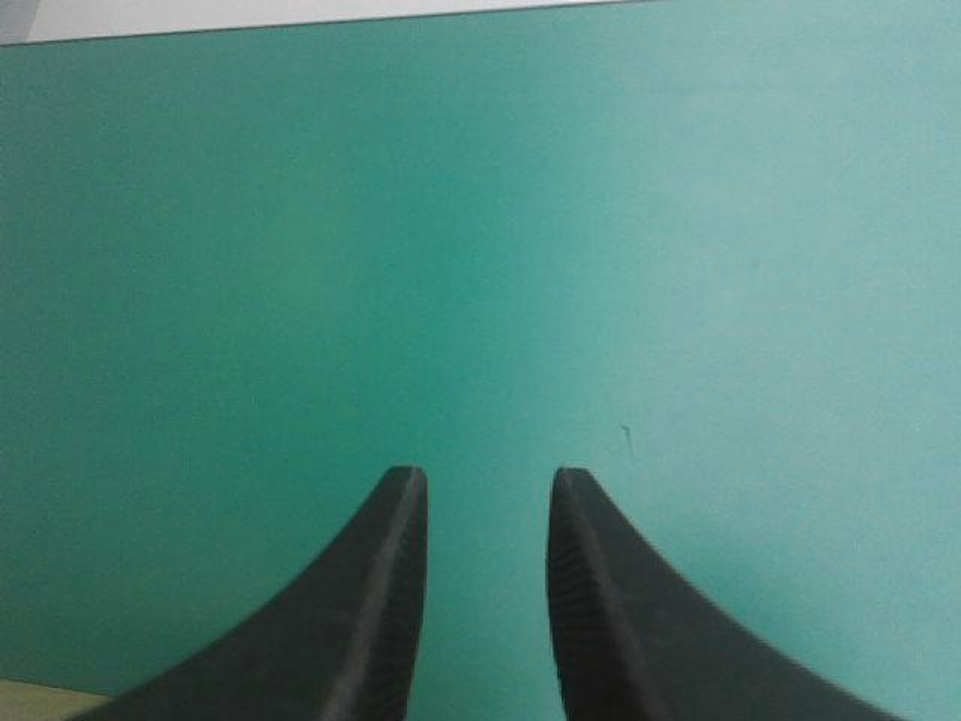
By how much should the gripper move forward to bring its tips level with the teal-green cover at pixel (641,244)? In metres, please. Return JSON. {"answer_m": 0.208}
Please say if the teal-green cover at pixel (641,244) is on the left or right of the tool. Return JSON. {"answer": "right"}
